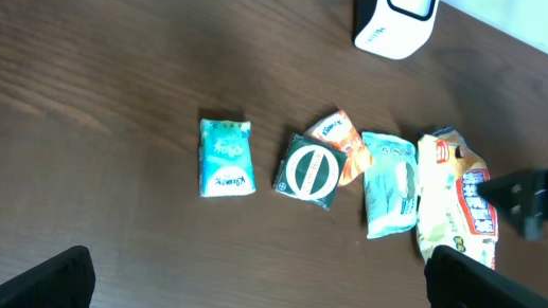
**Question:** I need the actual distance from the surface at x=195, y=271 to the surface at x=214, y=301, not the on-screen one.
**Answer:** approximately 3.4 centimetres

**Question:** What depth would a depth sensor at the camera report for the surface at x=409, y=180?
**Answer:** approximately 40.2 centimetres

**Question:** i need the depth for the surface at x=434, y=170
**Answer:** approximately 40.9 centimetres

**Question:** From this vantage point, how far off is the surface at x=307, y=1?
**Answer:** approximately 45.0 centimetres

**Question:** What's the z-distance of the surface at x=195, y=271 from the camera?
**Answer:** approximately 33.2 centimetres

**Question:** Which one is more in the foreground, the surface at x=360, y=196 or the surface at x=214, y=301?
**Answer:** the surface at x=214, y=301

